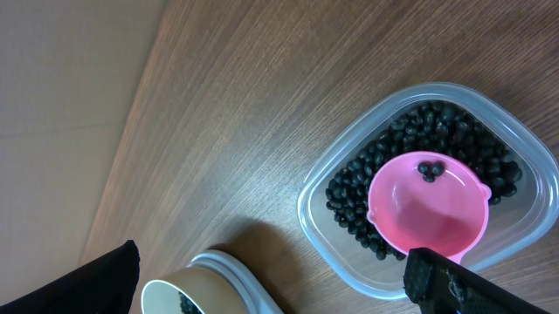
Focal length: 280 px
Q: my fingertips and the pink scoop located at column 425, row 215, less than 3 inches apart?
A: Nope
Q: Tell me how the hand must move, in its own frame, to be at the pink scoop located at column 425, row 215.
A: 4.4 inches to the right, 2.3 inches down, 4.1 inches forward
